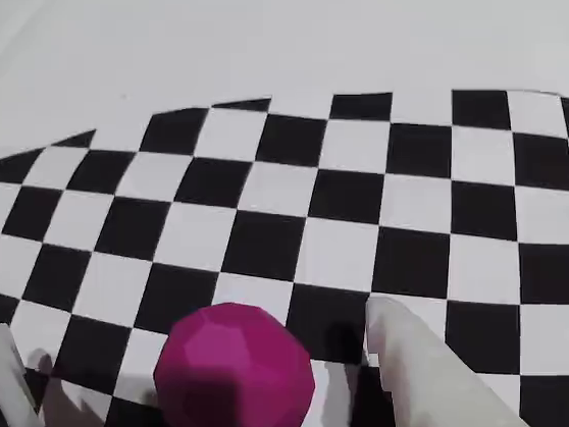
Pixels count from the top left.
**From where this photo was taken, how far away is the spot at (366, 252)? (Unit: centimetres)**
I'd estimate 14.7 cm.

**From where this photo was taken, how far away is the spot at (270, 122)? (Unit: centimetres)**
I'd estimate 17.9 cm.

**From where this photo was taken, how far away is the spot at (474, 165)? (Unit: centimetres)**
I'd estimate 16.0 cm.

**From where this photo was taken, how far away is the spot at (170, 4)? (Unit: centimetres)**
I'd estimate 23.0 cm.

**From where this photo was taken, how far away is the spot at (408, 182)? (Unit: centimetres)**
I'd estimate 15.9 cm.

